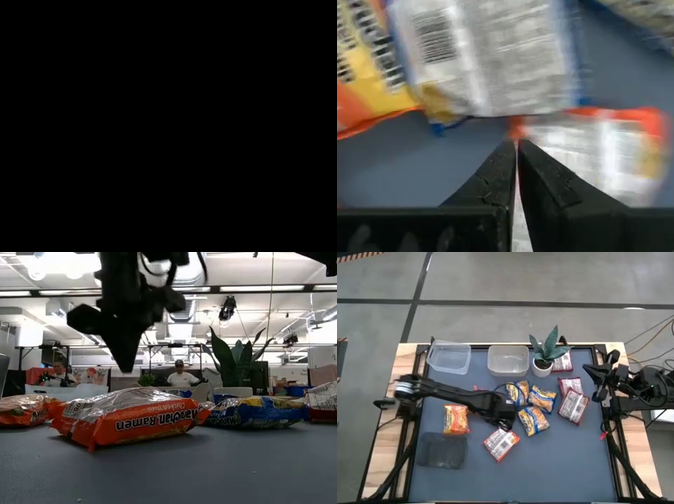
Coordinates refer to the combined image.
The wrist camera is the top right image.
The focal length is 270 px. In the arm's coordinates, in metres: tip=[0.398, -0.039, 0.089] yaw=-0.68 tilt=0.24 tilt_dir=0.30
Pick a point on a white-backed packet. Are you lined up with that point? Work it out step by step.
White-backed packet: pixel (476, 34)
Where the gripper would land: (493, 117)
Offset right in the image ≈ -0.010 m
Offset up in the image ≈ 0.052 m
Image right, in the arm's axes = (cos(yaw), sin(yaw)) = (cos(-0.68), sin(-0.68)) = (0.778, -0.629)
Image up, in the arm's axes = (-sin(yaw), cos(yaw)) = (0.629, 0.778)
Move = offset right * image right + offset up * image up = -0.010 * (0.778, -0.629) + 0.052 * (0.629, 0.778) = (0.025, 0.047) m
New position = tip + move = (0.398, -0.039) + (0.025, 0.047) = (0.423, 0.008) m
Length of the move = sqrt(0.025^2 + 0.047^2) = 0.053 m
Lined up (within 0.02 m)? 0.053 >= 0.02, so no
